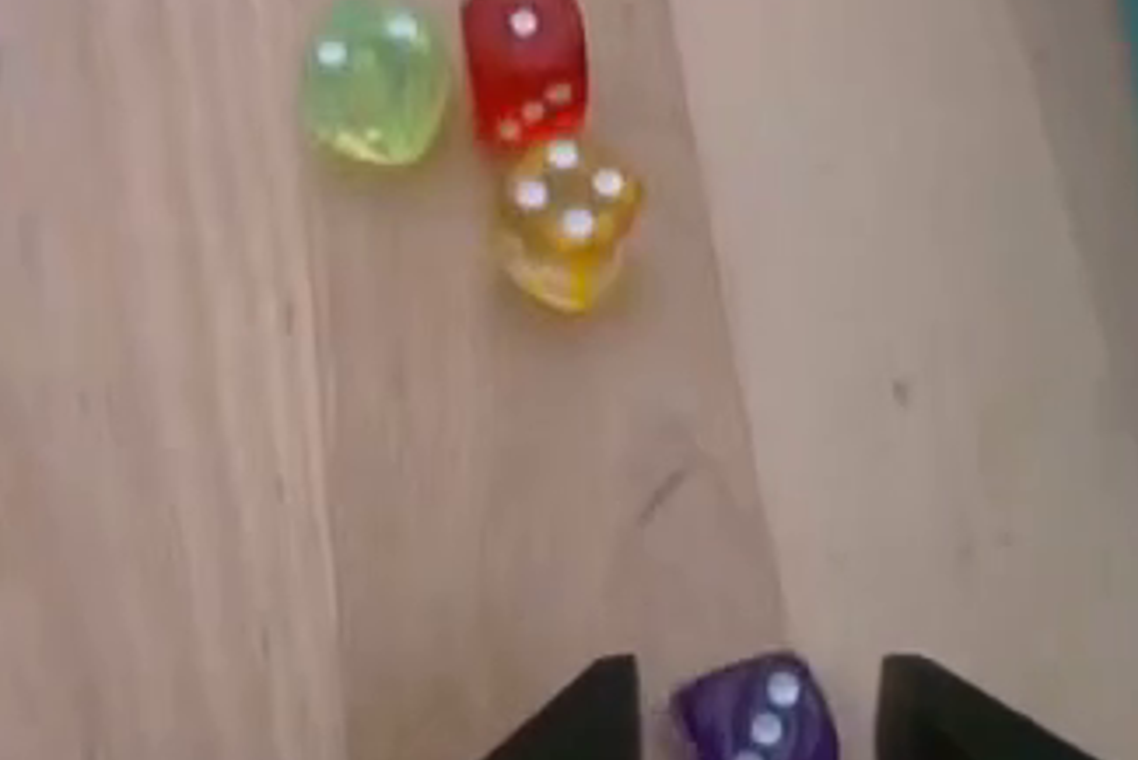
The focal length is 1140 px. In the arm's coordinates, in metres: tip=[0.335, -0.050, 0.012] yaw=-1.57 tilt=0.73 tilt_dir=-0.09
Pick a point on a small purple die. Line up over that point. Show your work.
Small purple die: pixel (754, 737)
Spot straight below the gripper: (747, 719)
Error right in the picture ≈ 0.001 m
Error up in the picture ≈ -0.002 m
Picture right, in the arm's axes = (cos(yaw), sin(yaw)) = (cos(-1.57), sin(-1.57)) = (0.001, -1.000)
Picture up, in the arm's axes = (-sin(yaw), cos(yaw)) = (1.000, 0.001)
Move = error right · picture right + error up · picture up = 0.001 · (0.001, -1.000) + (-0.002) · (1.000, 0.001) = (-0.002, -0.001) m
Target = tip + move = (0.335, -0.050) + (-0.002, -0.001) = (0.333, -0.051) m
Distance to move = √((-0.002)² + (-0.001)²) = 0.002 m
Lined up before moving (within 0.02 m)? 0.002 < 0.02, so yes
